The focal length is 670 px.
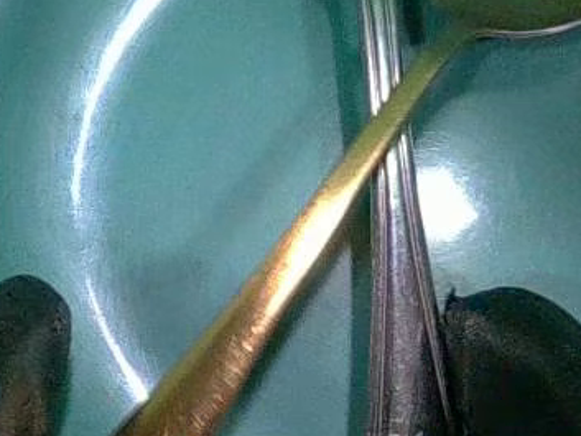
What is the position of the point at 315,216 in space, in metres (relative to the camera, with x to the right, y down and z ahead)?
(0.003, 0.000, 0.100)

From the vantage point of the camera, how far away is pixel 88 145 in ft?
0.372

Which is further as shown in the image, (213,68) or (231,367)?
(213,68)

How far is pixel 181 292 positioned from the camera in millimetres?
107

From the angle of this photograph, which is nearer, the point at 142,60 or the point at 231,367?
the point at 231,367

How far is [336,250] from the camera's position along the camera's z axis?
104mm

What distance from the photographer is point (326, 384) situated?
0.101 meters

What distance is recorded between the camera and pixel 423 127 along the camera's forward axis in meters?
0.117

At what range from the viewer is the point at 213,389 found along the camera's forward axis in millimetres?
92

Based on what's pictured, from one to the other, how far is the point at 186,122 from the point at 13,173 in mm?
30

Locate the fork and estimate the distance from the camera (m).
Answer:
(394, 283), 0.102 m

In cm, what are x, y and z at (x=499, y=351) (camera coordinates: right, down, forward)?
(2.7, 1.7, 8.8)

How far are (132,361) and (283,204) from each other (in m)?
0.036

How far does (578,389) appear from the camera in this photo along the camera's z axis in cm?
7.4

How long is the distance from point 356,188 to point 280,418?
36 mm

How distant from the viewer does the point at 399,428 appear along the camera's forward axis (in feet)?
0.313
